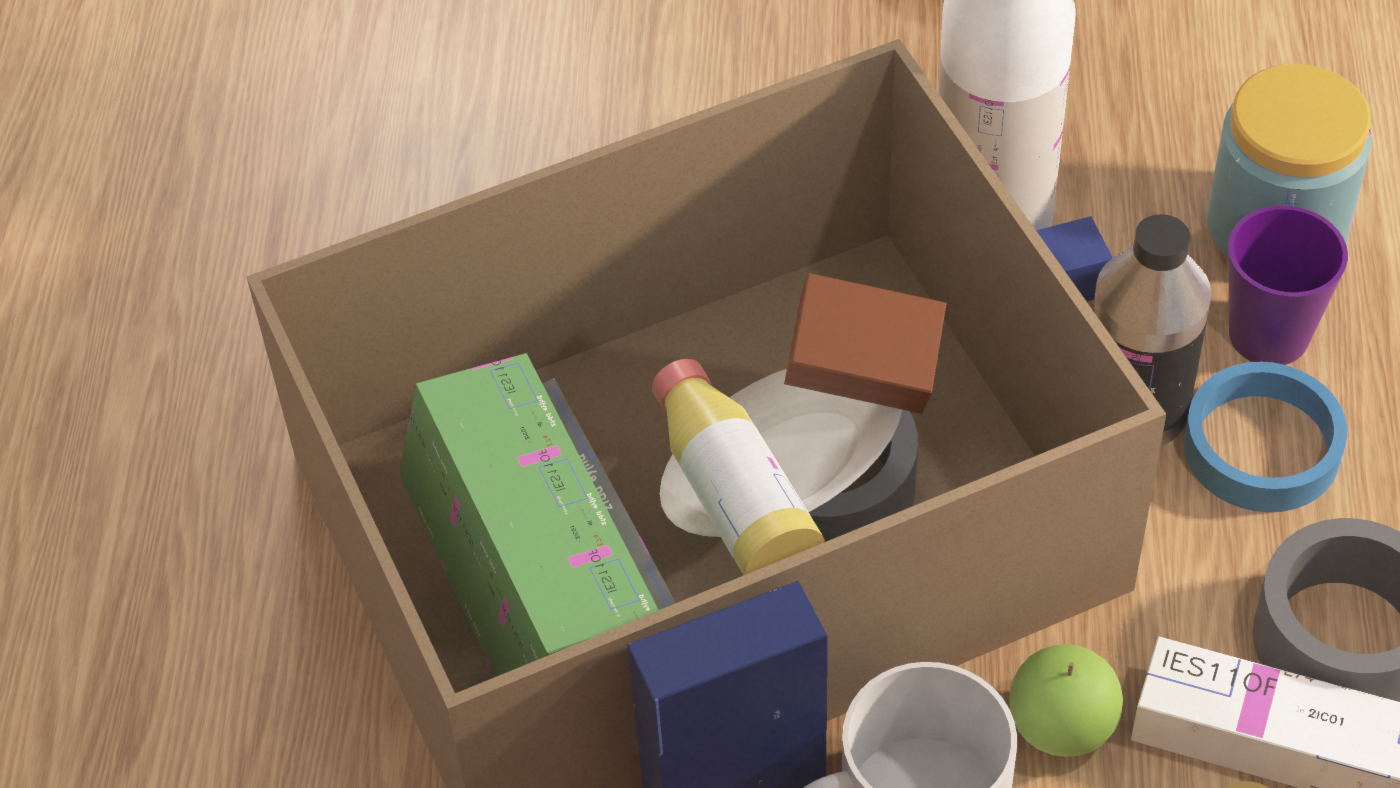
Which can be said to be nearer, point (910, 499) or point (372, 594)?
point (372, 594)

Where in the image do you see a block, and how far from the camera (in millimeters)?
(865, 343), 1430 millimeters

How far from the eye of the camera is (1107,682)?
1423 mm

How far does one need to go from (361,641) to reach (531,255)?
241 millimetres

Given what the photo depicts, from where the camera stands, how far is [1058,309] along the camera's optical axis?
1450 millimetres

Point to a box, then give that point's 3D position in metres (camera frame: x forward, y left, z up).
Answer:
[515,515], at (1.363, 0.094, -0.062)

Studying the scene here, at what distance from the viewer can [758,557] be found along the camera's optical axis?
1366mm

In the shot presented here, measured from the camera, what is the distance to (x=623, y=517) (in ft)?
4.802

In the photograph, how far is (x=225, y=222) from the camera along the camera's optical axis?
67.05 inches

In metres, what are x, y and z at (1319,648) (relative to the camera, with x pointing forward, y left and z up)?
(1.434, -0.333, -0.137)

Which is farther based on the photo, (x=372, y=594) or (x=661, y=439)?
(x=661, y=439)

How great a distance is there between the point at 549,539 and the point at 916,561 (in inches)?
7.50

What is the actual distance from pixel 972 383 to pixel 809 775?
0.301 m

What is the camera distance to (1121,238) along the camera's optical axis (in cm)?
167.0

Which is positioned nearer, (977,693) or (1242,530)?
(977,693)

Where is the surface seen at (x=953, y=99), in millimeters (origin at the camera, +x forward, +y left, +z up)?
(1562, -148, 172)

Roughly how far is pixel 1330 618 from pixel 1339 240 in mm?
225

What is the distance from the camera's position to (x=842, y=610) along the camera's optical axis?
4.548 ft

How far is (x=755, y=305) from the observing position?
1644mm
